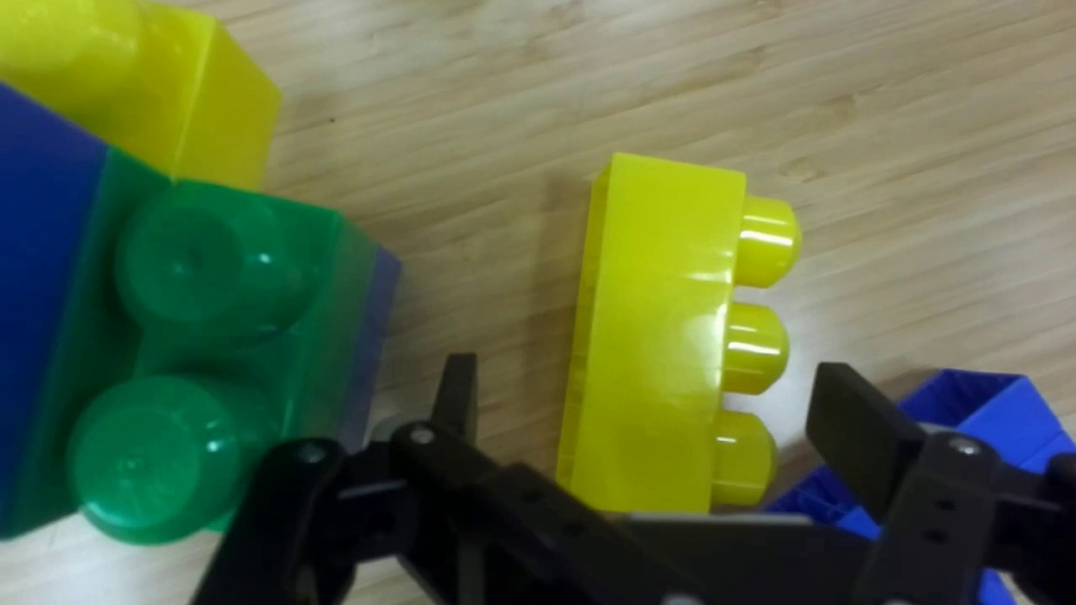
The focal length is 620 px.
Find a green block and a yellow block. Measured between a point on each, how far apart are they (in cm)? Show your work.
Green block: pixel (199, 372), depth ≈ 10.6 cm
Yellow block: pixel (136, 65), depth ≈ 11.6 cm
Offset in the image plane ≈ 5.9 cm
Depth offset = 11.6 − 10.6 = 1.0 cm
Straight-line distance = √(offset in the image plane² + depth offset²) = √(5.9² + 1.0²) = 6.0 cm
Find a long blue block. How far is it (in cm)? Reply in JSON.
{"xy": [992, 406], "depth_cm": 16.1}
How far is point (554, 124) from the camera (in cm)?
19.0
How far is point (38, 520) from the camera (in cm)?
9.2
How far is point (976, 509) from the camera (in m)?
0.091
